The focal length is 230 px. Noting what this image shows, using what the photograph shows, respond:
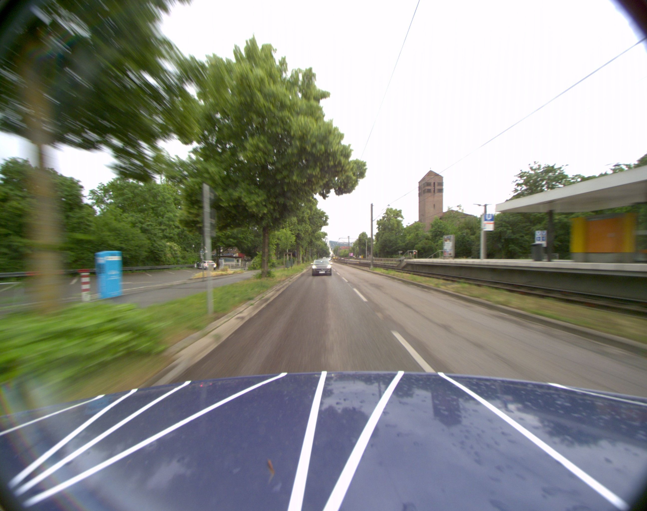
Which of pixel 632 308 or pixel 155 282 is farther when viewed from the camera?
pixel 155 282

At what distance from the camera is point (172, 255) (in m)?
34.3

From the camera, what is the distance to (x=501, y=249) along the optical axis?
37.4 meters

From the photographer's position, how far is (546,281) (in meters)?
9.97

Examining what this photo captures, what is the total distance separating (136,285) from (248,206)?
43.7 ft

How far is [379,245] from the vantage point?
78.6 metres

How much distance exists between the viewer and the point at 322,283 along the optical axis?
13.6 m

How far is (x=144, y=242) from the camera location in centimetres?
2502

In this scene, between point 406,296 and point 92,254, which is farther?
point 92,254

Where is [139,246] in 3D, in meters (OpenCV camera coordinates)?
(-20.28, -1.23, 24.90)

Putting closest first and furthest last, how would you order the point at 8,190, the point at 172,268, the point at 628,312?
the point at 628,312 < the point at 8,190 < the point at 172,268

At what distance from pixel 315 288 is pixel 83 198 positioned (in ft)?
72.6

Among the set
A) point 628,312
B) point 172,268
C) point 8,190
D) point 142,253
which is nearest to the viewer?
point 628,312

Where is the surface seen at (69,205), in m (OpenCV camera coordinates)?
(-21.70, -4.45, 19.29)

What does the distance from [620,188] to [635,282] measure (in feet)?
9.83

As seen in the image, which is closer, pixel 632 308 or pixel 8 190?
pixel 632 308

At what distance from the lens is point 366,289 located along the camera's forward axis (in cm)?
1129

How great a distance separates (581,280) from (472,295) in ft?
15.0

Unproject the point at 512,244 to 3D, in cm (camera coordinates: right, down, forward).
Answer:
(2829, -198, 3422)

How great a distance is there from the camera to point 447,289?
9561 millimetres

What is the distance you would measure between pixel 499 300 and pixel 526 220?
3946 cm

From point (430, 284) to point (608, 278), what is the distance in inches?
215

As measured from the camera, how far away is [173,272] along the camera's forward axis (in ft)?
95.4
